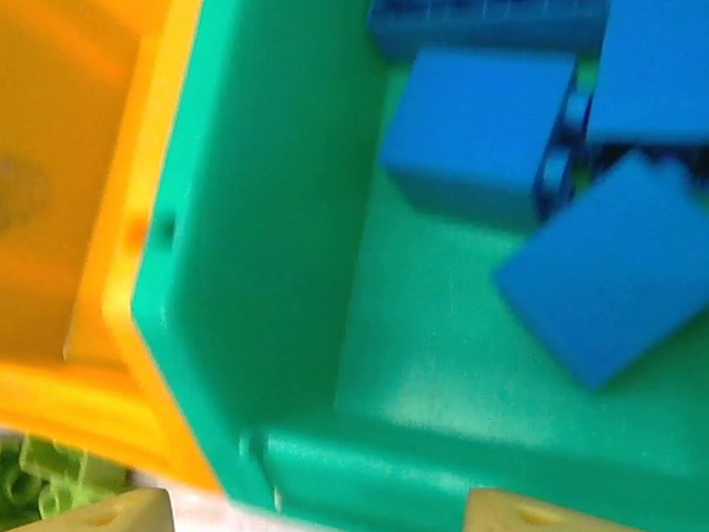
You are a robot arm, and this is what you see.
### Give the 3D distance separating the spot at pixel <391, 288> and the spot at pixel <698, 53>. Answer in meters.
About 0.089 meters

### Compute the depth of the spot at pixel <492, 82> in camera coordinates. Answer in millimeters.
About 138 millimeters

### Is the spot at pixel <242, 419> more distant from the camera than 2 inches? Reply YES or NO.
YES

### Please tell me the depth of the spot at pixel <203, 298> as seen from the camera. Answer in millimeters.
About 109 millimeters

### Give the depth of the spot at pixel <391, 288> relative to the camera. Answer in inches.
About 6.6 inches

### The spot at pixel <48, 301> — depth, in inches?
About 8.2 inches

